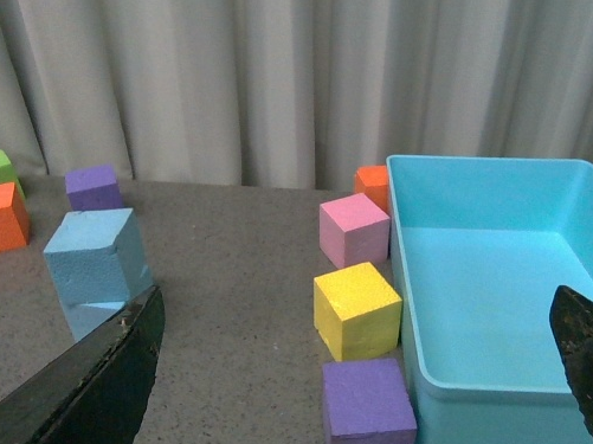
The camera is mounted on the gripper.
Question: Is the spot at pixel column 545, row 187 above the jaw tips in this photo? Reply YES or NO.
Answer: YES

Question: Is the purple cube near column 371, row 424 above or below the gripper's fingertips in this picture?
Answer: Below

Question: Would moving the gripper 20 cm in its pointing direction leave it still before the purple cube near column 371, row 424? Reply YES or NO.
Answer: NO

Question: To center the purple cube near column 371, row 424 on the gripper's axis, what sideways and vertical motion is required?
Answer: Right 32 mm; down 218 mm

